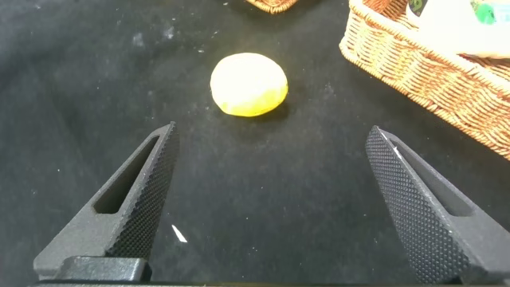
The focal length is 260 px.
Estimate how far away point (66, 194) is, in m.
0.289
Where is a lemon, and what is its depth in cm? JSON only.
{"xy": [249, 84], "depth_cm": 25.2}
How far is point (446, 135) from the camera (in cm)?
25.2
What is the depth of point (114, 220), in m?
0.076
